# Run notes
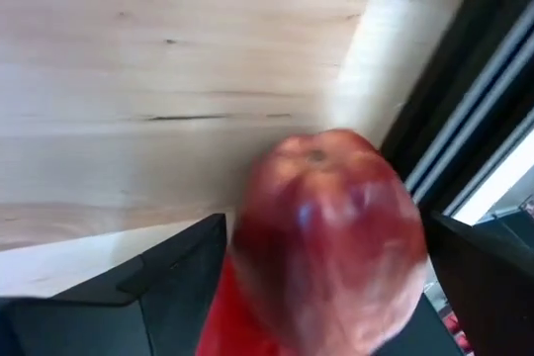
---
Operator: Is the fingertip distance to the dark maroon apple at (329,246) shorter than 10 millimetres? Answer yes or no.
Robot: no
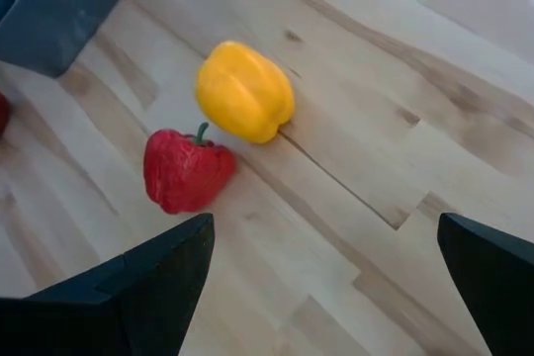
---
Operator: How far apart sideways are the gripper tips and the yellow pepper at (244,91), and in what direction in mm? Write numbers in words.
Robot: left: fifty-seven millimetres
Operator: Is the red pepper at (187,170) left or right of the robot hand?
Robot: left
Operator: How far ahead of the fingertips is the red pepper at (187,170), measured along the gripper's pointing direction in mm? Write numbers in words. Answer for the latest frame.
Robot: one hundred fifty-three millimetres
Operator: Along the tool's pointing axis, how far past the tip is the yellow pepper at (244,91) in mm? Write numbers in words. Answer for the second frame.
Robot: one hundred sixty-four millimetres
